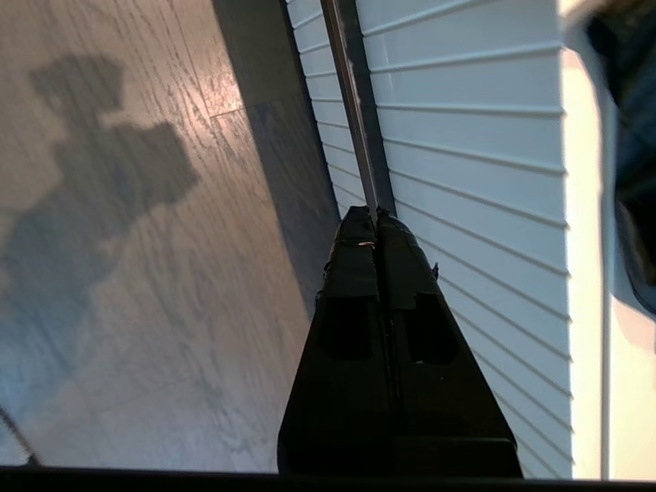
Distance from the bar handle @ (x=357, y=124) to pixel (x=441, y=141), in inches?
around 3.0 inches
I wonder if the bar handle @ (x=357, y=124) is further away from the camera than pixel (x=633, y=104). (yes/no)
yes
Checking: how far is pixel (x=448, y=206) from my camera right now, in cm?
around 24.3 centimeters
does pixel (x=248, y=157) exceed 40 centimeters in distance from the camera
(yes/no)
yes
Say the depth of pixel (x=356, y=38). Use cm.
around 26.6 centimeters
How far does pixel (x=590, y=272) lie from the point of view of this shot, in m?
around 0.179 meters
